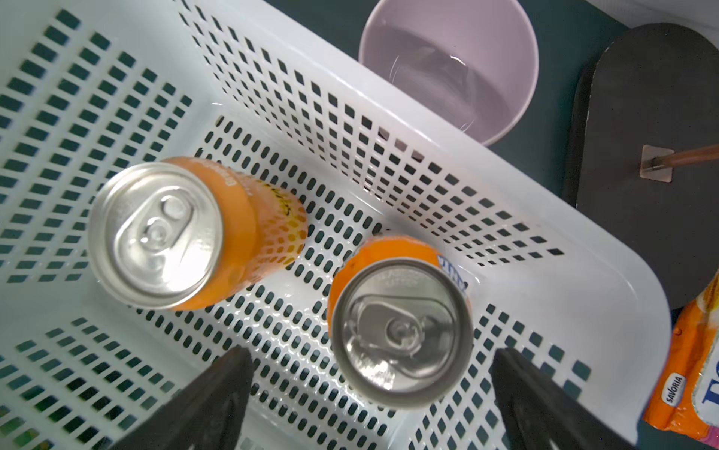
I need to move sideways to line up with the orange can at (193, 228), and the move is 7.0 cm to the left.
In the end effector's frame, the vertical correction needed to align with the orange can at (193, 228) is 4.0 cm up.
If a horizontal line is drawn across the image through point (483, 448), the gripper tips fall above it.
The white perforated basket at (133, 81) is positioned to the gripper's left.
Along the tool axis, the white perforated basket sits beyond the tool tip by 11.5 cm.
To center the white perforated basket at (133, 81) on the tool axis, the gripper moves 14.9 cm to the left and 9.0 cm up.
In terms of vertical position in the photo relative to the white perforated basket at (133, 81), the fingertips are further down.
